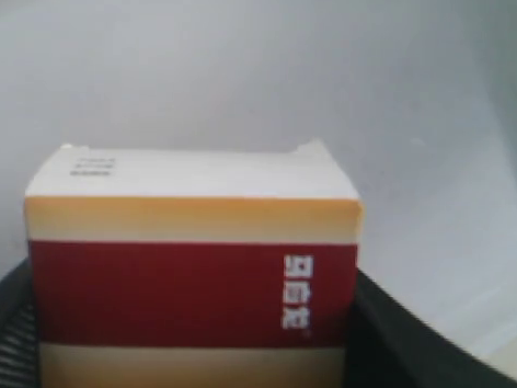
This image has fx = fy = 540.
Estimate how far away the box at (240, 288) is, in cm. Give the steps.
Physical size: about 5.6 cm
Edge pixels: (35, 291), (353, 287)
Size in the image = sqrt((353 - 35)^2 + (291 - 287)^2) = 318 px
Distance = focal length * physical size / size in the image = 540 * 5.6 / 318 = 9.5 cm
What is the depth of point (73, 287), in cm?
9.2
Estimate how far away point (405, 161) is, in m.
0.189
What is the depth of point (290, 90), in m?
0.177
